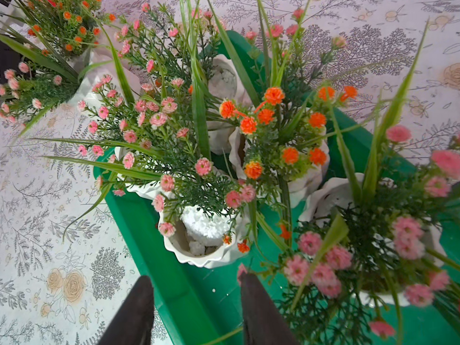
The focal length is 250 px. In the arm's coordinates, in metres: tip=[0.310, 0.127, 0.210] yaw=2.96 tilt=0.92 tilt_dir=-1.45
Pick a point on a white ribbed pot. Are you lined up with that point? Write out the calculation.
White ribbed pot: pixel (334, 194)
Where the gripper would land if lowered vertically: (264, 274)
Error right in the picture ≈ 0.071 m
Error up in the picture ≈ 0.058 m
Picture right, in the arm's axes = (cos(yaw), sin(yaw)) = (cos(2.96), sin(2.96)) = (-0.984, 0.181)
Picture up, in the arm's axes = (-sin(yaw), cos(yaw)) = (-0.181, -0.984)
Move = error right × picture right + error up × picture up = 0.071 × (-0.984, 0.181) + 0.058 × (-0.181, -0.984) = (-0.080, -0.044) m
Goal = tip + move = (0.310, 0.127) + (-0.080, -0.044) = (0.230, 0.083) m
Distance to move = √((-0.080)² + (-0.044)²) = 0.091 m
Lined up (within 0.02 m)? 0.091 ≥ 0.02, so no
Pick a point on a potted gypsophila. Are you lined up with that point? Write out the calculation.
Potted gypsophila: pixel (365, 249)
Where the gripper would land if lowered vertically: (264, 274)
Error right in the picture ≈ 0.075 m
Error up in the picture ≈ 0.018 m
Picture right, in the arm's axes = (cos(yaw), sin(yaw)) = (cos(2.96), sin(2.96)) = (-0.984, 0.181)
Picture up, in the arm's axes = (-sin(yaw), cos(yaw)) = (-0.181, -0.984)
Move = error right × picture right + error up × picture up = 0.075 × (-0.984, 0.181) + 0.018 × (-0.181, -0.984) = (-0.077, -0.004) m
Goal = tip + move = (0.310, 0.127) + (-0.077, -0.004) = (0.233, 0.123) m
Distance to move = √((-0.077)² + (-0.004)²) = 0.077 m
Lined up (within 0.02 m)? 0.077 ≥ 0.02, so no
